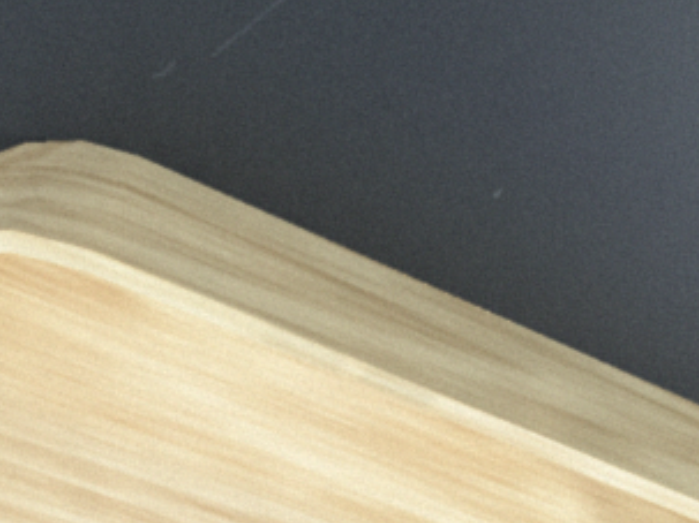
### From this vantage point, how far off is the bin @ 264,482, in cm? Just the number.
17.8

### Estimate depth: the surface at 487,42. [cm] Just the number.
15.7

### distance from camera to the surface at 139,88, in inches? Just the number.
6.1

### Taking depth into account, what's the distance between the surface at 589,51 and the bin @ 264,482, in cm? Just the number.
9.9

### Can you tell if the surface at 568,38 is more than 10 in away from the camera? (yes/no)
No

